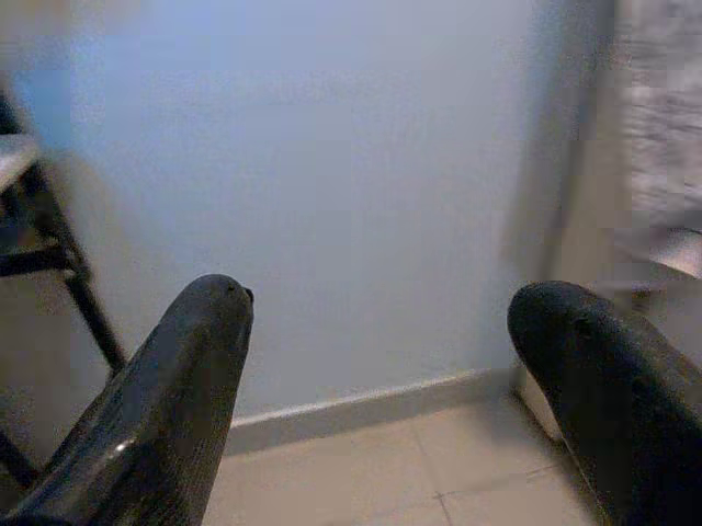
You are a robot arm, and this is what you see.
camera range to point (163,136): 543 millimetres
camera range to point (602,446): 73 millimetres
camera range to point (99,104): 506 millimetres
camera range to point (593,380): 74 millimetres
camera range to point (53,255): 548 millimetres
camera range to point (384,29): 527 millimetres
